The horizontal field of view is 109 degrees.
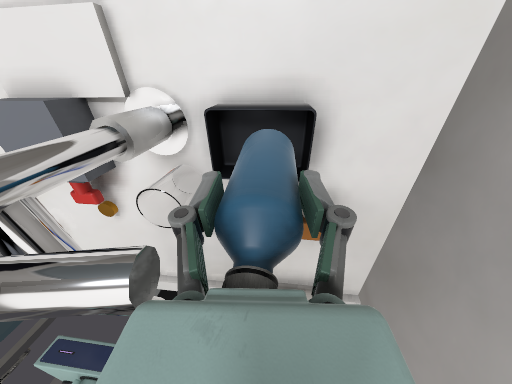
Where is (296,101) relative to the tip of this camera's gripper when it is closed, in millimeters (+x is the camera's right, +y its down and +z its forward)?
(53, -127, 122)

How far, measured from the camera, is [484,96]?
45.8 centimetres

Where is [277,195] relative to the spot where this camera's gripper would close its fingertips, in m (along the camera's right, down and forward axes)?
(0.009, 0.002, -0.028)

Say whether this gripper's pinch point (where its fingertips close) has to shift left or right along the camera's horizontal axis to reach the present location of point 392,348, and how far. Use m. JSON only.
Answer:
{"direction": "right", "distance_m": 0.028}

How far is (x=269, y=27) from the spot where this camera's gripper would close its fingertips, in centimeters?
21.5

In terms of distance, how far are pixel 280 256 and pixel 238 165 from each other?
0.079 m

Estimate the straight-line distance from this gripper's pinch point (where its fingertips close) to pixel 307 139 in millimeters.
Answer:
162

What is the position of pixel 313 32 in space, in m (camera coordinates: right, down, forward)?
(0.068, -0.189, 0.218)

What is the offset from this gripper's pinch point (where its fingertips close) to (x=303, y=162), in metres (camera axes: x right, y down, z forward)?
(0.071, -0.047, 0.154)

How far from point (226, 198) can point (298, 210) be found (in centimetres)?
4.5

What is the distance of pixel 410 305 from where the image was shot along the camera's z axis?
2.185ft

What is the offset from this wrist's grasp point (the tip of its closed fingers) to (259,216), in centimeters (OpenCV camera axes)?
(-0.2, 1.3, -3.6)

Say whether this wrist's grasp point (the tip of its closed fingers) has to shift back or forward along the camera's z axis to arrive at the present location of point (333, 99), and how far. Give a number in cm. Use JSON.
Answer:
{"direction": "forward", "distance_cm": 11.6}

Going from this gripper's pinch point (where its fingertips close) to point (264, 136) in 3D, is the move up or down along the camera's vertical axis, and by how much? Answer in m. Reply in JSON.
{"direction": "up", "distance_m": 0.054}

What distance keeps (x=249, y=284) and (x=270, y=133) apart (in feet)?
0.475

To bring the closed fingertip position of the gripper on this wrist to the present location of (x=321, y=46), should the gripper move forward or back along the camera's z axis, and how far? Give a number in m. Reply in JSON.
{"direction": "forward", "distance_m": 0.088}

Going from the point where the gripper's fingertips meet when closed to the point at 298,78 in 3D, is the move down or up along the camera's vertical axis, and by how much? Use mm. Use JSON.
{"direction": "up", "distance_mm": 151}

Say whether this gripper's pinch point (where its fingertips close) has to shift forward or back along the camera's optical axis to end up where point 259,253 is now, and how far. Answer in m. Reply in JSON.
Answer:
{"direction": "back", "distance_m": 0.040}

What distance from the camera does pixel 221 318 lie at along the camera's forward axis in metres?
0.049

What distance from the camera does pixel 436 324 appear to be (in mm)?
559
